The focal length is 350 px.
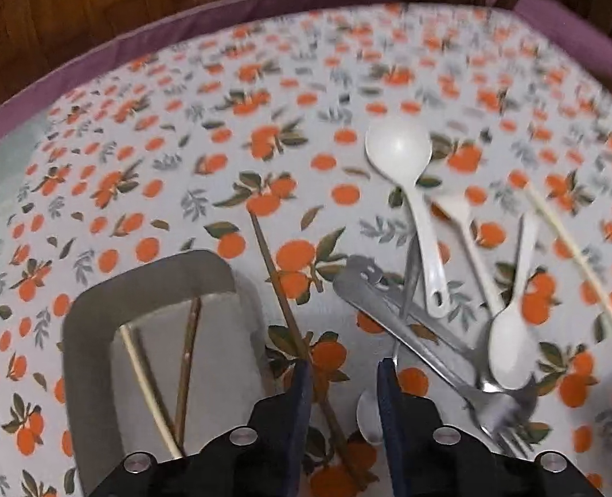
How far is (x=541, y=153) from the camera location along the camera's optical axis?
28.6cm

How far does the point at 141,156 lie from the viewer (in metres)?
0.330

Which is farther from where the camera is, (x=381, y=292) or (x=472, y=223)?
(x=472, y=223)

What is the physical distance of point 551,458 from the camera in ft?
0.179

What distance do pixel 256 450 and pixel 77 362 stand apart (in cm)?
17.3

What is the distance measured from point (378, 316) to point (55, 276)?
0.287 m

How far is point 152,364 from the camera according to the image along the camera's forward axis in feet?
0.710

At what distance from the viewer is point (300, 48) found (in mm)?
413

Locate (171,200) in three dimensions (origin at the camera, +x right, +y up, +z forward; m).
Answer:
(-0.118, 0.043, 0.292)

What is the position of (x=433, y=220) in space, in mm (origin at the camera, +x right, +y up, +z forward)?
(96, 22, 255)

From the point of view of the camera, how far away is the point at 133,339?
227 millimetres

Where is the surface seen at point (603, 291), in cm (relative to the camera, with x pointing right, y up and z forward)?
(23.7, -2.9, 20.7)

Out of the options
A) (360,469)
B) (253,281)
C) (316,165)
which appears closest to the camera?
(360,469)

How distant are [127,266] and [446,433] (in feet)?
0.860

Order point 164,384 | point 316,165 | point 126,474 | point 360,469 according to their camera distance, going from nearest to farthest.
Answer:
point 126,474 < point 360,469 < point 164,384 < point 316,165

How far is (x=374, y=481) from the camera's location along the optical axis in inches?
6.60

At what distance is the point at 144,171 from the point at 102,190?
5.1 cm

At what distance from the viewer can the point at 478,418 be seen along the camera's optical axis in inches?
6.66

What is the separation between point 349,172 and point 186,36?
0.748 metres

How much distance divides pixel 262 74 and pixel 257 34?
0.136 metres

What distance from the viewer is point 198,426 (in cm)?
19.3

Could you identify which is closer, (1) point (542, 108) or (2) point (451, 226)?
(2) point (451, 226)

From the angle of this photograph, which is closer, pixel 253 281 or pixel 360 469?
pixel 360 469
